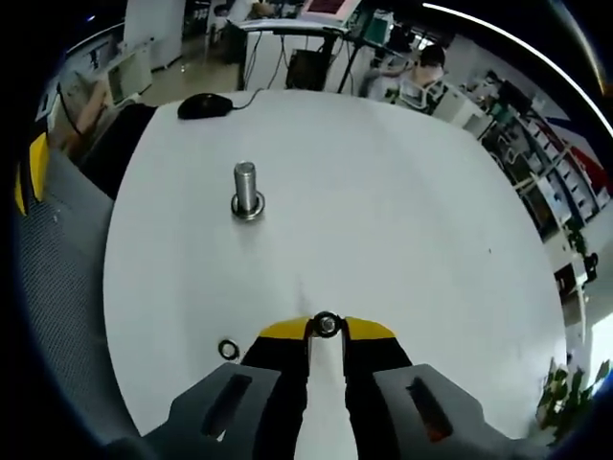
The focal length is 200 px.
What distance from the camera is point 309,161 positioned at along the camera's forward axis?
0.28m

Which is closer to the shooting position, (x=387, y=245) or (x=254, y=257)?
(x=254, y=257)

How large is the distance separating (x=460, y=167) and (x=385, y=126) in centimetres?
22.6

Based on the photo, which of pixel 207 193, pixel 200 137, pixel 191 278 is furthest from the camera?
pixel 200 137

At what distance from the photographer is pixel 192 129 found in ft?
0.86

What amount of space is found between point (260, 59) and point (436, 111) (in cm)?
280.6

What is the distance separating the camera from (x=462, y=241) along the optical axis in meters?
0.27

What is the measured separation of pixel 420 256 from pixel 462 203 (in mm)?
197

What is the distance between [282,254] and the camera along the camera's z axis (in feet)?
0.65

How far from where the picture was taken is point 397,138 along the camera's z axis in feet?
1.26

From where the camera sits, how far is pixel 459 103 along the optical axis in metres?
2.14

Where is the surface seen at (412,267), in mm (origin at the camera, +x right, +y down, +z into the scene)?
(110, 47, 226)

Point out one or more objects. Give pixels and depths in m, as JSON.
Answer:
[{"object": "white round table", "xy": [402, 211], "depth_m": 0.270}, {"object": "washer", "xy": [327, 325], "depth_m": 0.120}, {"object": "black mouse", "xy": [205, 104], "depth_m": 0.267}, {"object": "thick bolt", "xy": [246, 191], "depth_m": 0.172}]

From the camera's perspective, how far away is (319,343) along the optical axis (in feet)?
0.53

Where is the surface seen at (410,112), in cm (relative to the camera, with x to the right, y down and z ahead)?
(28.3, -37.0, 52.1)

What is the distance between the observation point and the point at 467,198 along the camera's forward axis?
348mm

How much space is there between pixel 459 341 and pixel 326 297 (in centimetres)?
19.1

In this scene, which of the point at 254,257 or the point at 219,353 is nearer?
the point at 219,353
